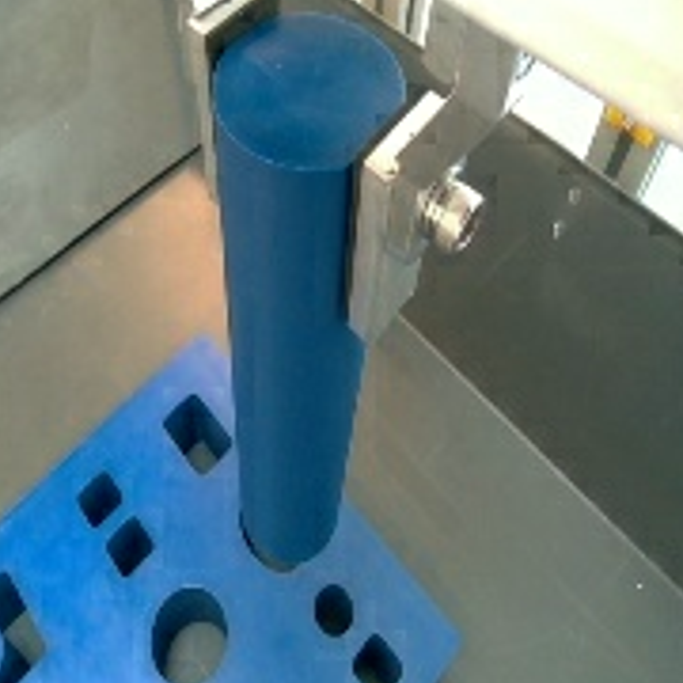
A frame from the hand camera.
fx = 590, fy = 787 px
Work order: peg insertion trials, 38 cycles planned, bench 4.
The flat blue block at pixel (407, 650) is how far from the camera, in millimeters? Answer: 332 mm
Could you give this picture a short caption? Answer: Gripper lining up a peg with a hole
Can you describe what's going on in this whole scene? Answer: A metal gripper holds a long blue cylinder upright over a brighter blue board with round and squarish holes. The cylinder's lower end is at one of the round holes. Around them are a plain grey-brown surface and dark panels, with a bright area at the top right.
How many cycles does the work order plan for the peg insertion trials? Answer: The work order plans 38 cycles.
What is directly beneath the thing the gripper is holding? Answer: A blue board with holes
